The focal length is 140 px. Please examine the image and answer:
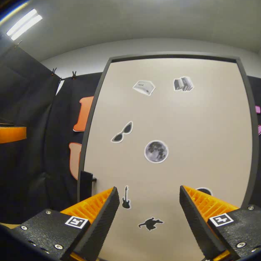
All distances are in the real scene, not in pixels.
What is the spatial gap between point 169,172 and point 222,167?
4.15 inches

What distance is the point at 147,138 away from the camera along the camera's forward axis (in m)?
0.261

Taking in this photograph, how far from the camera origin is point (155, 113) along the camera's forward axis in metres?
0.269

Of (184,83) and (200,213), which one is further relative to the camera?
(184,83)

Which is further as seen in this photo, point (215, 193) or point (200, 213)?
point (215, 193)

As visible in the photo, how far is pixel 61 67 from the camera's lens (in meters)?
1.706

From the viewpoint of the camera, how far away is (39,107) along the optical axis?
893 mm

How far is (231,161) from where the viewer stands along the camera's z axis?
0.198 m

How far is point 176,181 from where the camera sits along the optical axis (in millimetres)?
224

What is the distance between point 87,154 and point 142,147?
0.128 metres

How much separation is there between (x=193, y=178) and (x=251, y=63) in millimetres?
2209

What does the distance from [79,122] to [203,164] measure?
845mm

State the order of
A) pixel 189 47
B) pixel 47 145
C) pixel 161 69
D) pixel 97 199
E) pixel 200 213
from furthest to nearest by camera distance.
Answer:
pixel 189 47, pixel 47 145, pixel 161 69, pixel 97 199, pixel 200 213

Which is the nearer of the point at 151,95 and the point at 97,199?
the point at 97,199

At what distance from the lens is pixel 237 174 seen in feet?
0.612

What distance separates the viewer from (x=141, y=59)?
0.323 meters

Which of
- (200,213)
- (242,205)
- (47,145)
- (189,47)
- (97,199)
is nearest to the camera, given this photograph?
(200,213)

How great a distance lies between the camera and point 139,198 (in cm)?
23.6

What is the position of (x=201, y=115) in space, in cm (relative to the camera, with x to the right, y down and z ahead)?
(14.2, -3.5, 24.0)

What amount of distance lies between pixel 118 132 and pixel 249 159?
0.942 feet

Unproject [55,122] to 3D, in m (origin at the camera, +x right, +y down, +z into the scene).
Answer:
(-0.607, -0.062, 0.950)

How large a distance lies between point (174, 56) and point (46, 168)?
1.140 m

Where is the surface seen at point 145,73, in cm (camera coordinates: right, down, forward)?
(3.4, -16.1, 30.4)
